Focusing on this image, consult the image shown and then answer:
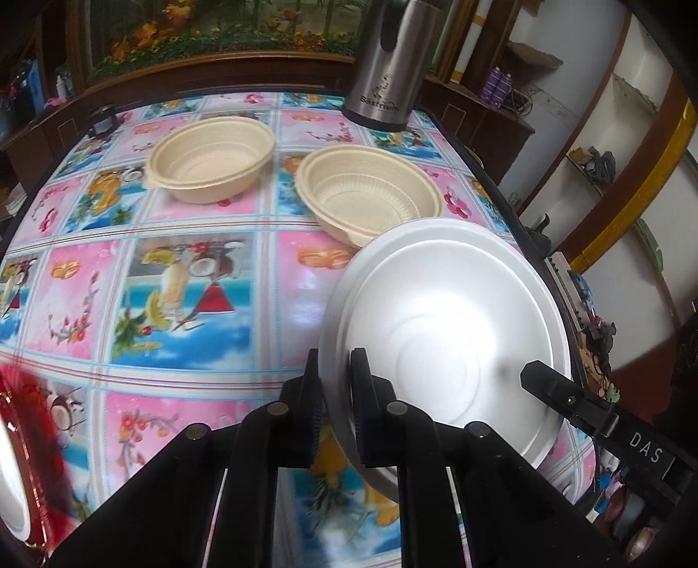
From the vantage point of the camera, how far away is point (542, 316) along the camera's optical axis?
0.137m

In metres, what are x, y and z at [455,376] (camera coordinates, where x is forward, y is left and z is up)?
(0.150, -0.075, -0.056)

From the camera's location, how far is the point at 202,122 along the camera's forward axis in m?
0.260

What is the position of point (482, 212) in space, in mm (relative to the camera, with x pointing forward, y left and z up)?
(334, -211, 106)

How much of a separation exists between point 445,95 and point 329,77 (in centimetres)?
57.4

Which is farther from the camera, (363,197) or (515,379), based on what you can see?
(363,197)

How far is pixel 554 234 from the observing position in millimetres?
991

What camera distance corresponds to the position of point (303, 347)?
0.638 ft

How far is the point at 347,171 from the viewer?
283 millimetres

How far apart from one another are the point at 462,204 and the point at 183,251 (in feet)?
1.130

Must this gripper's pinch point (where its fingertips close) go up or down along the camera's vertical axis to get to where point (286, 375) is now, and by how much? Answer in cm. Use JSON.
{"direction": "down", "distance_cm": 2.8}

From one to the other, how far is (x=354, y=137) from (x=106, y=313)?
0.399 m

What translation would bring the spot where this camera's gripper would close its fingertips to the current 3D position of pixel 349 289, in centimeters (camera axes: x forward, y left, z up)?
(-1.3, -0.6, 3.4)

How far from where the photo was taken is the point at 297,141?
0.341 meters

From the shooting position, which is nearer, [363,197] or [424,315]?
[424,315]

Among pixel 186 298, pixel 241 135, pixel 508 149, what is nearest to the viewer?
pixel 186 298

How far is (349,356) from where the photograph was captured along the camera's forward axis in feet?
0.375

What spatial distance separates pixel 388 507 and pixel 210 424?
0.441 feet

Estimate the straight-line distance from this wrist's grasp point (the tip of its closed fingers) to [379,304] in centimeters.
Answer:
3.6

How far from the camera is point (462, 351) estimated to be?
0.156 m

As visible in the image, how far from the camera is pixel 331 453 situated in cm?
15.6

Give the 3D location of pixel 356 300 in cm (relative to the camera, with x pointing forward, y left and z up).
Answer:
(12.2, -0.9, -0.6)

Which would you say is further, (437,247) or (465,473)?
(437,247)

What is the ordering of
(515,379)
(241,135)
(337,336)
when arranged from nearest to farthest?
(337,336), (515,379), (241,135)

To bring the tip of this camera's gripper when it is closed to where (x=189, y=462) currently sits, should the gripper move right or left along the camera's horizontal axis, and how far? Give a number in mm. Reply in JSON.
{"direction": "left", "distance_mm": 39}

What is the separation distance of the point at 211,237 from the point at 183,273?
0.045 m

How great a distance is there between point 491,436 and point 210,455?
3.22 inches
